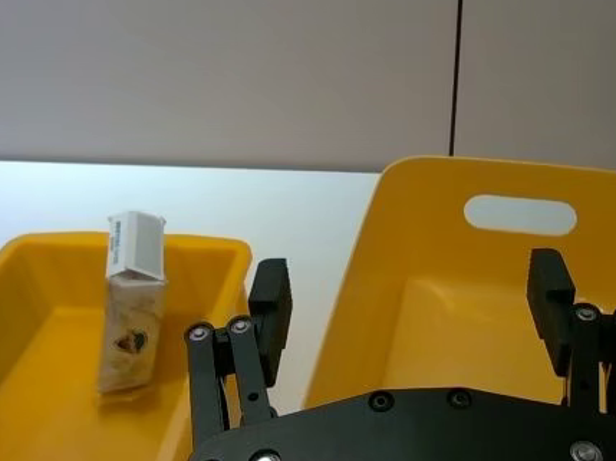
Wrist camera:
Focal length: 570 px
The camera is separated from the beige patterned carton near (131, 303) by 33.3 cm.
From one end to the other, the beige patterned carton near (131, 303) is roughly 12.0 cm.
